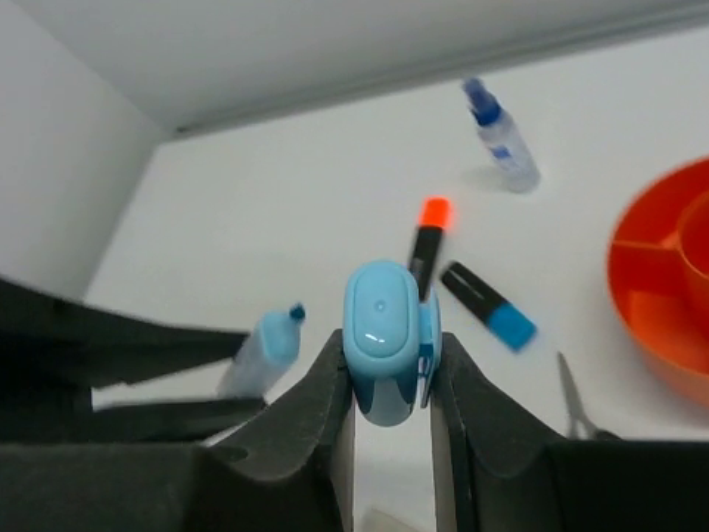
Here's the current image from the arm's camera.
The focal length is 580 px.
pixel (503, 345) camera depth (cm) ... 45.9
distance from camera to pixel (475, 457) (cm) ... 7.3
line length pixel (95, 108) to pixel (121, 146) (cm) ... 7.1
